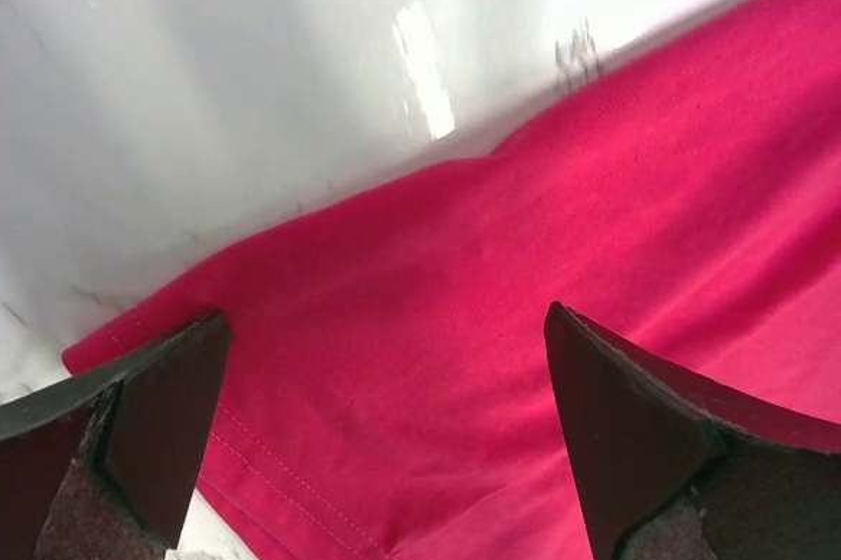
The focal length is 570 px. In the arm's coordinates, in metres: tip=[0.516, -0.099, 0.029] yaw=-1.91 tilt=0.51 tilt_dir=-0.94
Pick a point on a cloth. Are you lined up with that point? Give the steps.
Cloth: pixel (387, 452)
Spot straight below the gripper: (368, 295)
Offset right in the image ~ 0.005 m
Offset up in the image ~ -0.064 m
Image right, in the arm's axes = (cos(yaw), sin(yaw)) = (cos(-1.91), sin(-1.91)) = (-0.333, -0.943)
Image up, in the arm's axes = (-sin(yaw), cos(yaw)) = (0.943, -0.333)
Move = offset right * image right + offset up * image up = 0.005 * (-0.333, -0.943) + (-0.064) * (0.943, -0.333) = (-0.062, 0.017) m
New position = tip + move = (0.516, -0.099) + (-0.062, 0.017) = (0.454, -0.082) m
Length of the move = sqrt((-0.062)**2 + 0.017**2) = 0.064 m
Lined up (within 0.02 m)? 0.064 >= 0.02, so no
